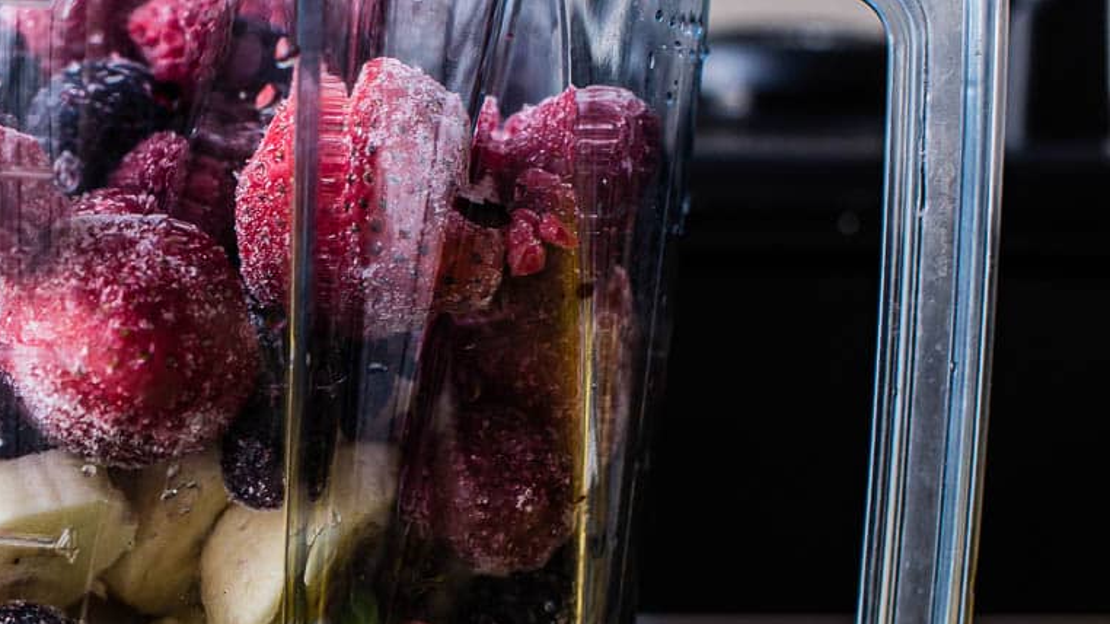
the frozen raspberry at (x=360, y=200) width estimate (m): 0.026
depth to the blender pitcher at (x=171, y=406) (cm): 48.6
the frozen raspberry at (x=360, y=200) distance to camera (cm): 49.1
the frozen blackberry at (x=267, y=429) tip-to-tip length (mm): 22
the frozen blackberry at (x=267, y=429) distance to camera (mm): 497
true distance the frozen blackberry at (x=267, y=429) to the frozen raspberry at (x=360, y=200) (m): 0.032
